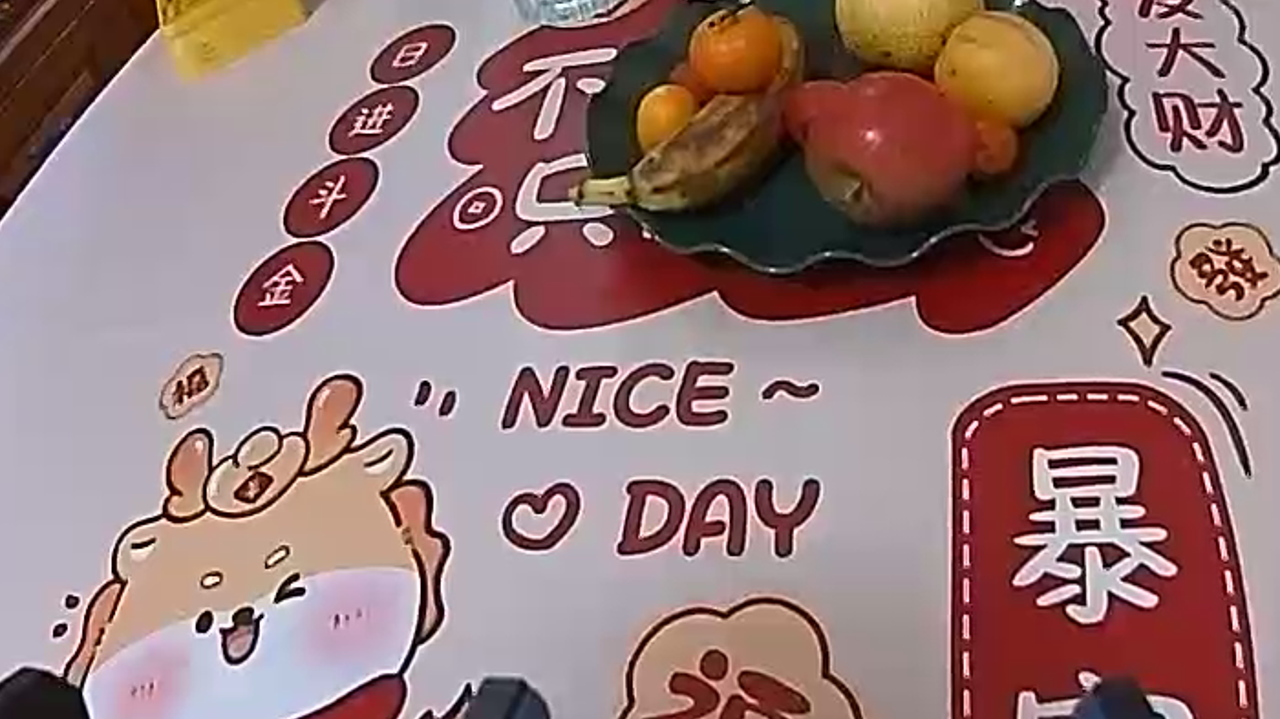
Which way should the camera pan to bring the apple to the middle of the frame: left or right?
Right
The plate at 1081,141 sits toward which compass direction, west or east, if this photo was taken with the camera level and looking south?
West
